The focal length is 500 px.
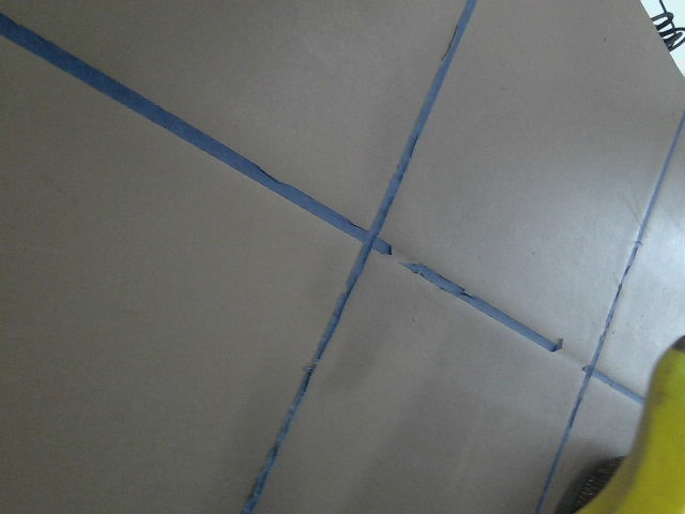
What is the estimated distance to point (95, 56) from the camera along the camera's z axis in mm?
272

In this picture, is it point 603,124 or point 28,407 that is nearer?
point 28,407

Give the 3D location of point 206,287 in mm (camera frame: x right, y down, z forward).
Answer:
(-89, 18, 325)

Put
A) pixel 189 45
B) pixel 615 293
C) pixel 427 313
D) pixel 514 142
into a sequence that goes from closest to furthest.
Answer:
pixel 189 45, pixel 427 313, pixel 514 142, pixel 615 293

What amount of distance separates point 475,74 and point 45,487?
438 millimetres

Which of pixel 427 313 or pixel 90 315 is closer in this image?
pixel 90 315

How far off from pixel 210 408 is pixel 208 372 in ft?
0.085

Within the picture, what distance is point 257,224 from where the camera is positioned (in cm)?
33.9

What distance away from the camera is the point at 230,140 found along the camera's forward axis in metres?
0.321

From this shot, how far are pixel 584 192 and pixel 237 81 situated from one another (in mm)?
413

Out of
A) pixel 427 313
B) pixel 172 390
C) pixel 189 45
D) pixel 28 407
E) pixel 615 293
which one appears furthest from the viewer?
pixel 615 293

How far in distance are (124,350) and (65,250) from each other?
69 mm

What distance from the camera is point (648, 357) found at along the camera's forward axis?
699 millimetres

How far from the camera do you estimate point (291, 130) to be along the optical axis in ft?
1.128

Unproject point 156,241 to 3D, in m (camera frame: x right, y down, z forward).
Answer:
(-0.113, -0.011, 0.303)

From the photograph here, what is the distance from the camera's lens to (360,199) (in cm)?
38.4

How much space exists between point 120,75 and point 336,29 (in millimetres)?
153

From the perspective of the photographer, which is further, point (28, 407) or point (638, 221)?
point (638, 221)

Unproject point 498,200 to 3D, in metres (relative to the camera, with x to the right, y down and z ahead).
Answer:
(0.148, -0.056, 0.474)

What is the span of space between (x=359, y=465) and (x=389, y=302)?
0.141 m

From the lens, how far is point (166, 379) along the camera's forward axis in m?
0.318

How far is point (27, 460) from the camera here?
11.01 inches

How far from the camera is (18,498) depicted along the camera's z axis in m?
0.280
